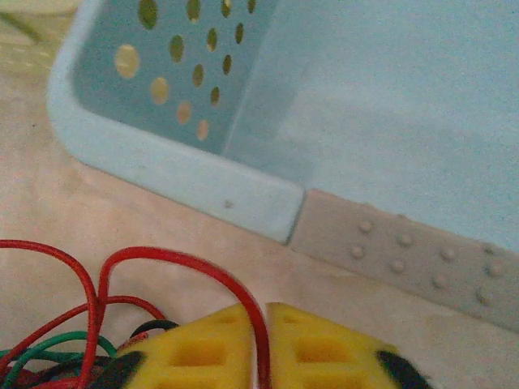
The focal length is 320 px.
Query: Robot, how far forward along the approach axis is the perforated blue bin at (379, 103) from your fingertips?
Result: The axial distance from the jaws to the perforated blue bin at (379, 103) is 0.072 m.
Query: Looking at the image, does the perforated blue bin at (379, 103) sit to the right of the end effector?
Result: yes
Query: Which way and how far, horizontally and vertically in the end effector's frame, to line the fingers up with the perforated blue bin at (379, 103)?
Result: The in-plane displacement from the gripper axis to the perforated blue bin at (379, 103) amounts to 0.051 m right and 0.050 m up.
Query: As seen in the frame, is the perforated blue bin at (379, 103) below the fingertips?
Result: No.
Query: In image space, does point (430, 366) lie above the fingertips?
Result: No.
